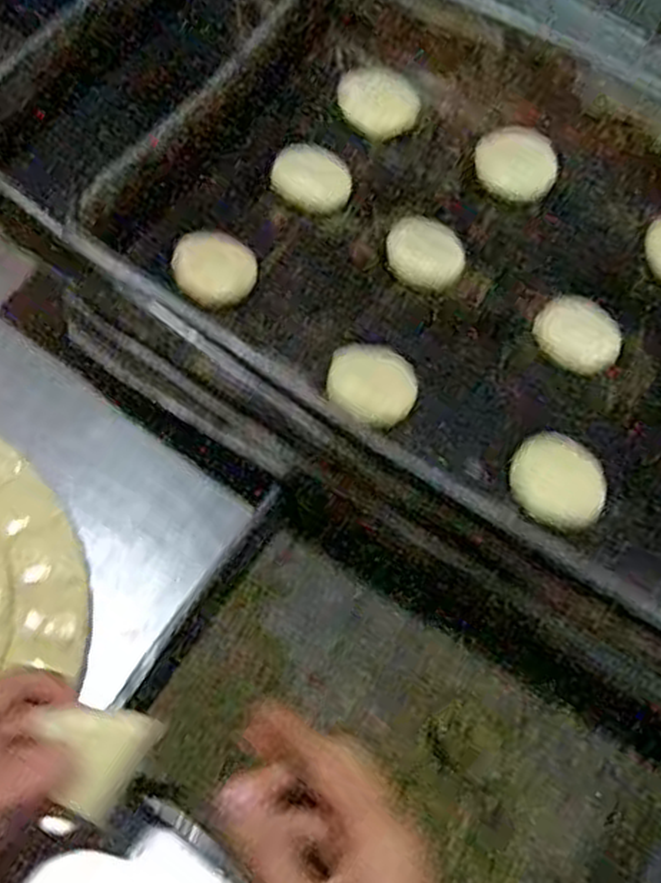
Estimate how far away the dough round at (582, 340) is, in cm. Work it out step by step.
Opposite edges: (532, 334), (622, 334)
Actual size: about 6.1 cm
Size in pixels = 622 - 532 = 90 px
Focal length: about 850 px
Distance = focal length * actual size / size in pixels = 850 * 6.1 / 90 = 57.6 cm
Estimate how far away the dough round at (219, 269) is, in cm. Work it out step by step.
Opposite edges: (170, 268), (258, 268)
Actual size: about 6.0 cm
Size in pixels = 258 - 170 = 88 px
Distance = focal length * actual size / size in pixels = 850 * 6.0 / 88 = 58.0 cm
